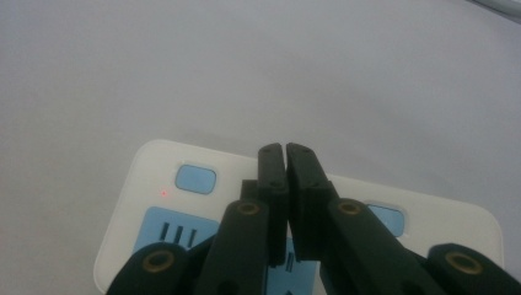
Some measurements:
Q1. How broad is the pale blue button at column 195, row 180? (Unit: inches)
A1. It measures about 0.4 in.

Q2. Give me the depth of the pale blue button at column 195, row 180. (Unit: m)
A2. The depth is 0.120 m.

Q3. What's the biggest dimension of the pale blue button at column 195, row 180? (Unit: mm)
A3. 18 mm.

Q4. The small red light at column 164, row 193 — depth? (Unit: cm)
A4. Roughly 11.9 cm from the viewpoint.

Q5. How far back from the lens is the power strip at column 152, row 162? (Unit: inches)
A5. I'd estimate 4.9 in.

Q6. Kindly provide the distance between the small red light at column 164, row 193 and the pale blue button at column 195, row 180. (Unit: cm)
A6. 1.5 cm or so.

